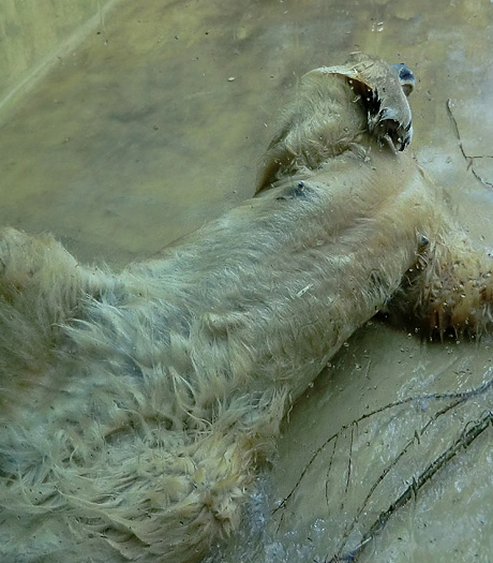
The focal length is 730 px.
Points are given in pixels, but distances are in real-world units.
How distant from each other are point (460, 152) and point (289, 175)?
1.02 metres

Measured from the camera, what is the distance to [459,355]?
2170 mm

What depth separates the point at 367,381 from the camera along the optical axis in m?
2.10

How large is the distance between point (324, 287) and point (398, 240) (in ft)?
1.08

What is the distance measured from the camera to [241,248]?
79.8 inches

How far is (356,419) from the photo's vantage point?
1965mm

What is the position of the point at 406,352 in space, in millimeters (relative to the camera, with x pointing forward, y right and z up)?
(2195, 485, -213)

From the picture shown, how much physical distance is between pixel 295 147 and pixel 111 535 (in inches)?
53.5

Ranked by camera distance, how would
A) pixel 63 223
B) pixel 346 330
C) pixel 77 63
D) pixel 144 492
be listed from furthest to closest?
pixel 77 63
pixel 63 223
pixel 346 330
pixel 144 492

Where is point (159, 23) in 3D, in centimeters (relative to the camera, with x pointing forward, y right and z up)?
(437, -54, 158)

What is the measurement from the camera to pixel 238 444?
1.77m

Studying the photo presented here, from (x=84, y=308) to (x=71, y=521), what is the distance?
52cm

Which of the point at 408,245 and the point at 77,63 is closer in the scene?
the point at 408,245

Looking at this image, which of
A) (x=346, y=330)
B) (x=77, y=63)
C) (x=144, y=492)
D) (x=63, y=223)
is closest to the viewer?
(x=144, y=492)

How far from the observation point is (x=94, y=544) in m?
1.54

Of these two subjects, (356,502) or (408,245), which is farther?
(408,245)

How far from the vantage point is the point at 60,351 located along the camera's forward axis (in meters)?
1.79

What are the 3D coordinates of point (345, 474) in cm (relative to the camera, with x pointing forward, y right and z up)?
(182, 25, -47)

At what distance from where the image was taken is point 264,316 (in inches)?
75.2

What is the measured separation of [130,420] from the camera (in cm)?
173

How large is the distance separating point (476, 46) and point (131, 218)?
2.07 m

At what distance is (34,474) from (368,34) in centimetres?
314

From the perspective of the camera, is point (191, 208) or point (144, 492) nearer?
point (144, 492)
